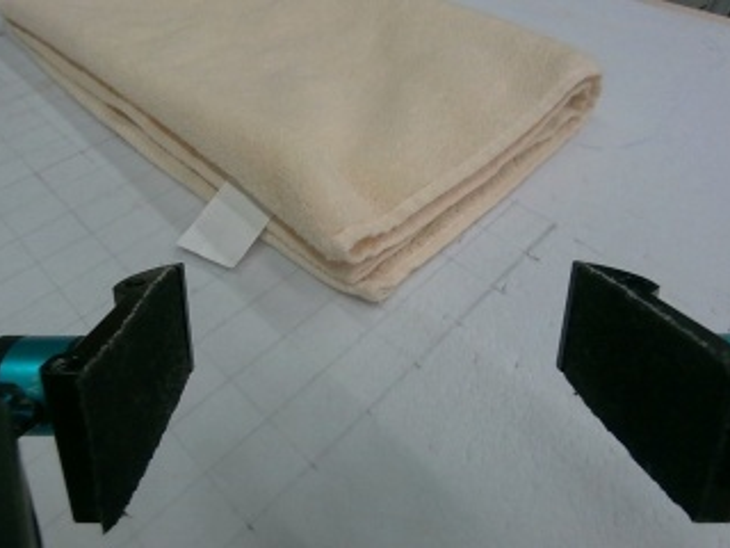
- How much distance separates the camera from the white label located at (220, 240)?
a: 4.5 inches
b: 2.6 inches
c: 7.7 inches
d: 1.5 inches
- c
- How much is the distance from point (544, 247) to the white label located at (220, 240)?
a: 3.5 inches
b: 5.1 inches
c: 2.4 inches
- b
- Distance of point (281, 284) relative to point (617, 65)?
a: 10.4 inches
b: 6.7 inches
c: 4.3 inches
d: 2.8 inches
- a
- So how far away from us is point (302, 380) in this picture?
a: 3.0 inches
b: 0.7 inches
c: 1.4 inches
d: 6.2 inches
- d
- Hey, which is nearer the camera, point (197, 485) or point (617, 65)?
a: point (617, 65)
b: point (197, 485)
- b
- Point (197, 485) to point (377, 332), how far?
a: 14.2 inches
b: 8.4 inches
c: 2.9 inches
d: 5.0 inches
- c
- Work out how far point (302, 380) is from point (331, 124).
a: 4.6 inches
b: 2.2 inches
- a
